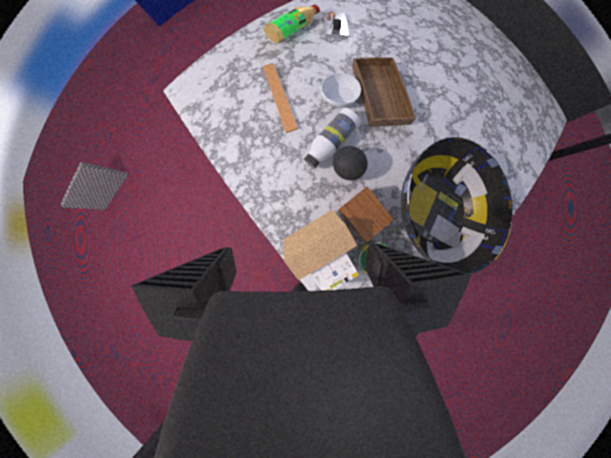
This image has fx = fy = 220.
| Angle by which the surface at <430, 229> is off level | 0 degrees |
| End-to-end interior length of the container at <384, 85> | 16.5 centimeters |
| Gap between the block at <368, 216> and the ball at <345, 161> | 2.1 centimeters |
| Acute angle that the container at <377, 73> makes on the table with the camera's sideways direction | 82 degrees |
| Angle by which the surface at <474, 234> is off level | 56 degrees |
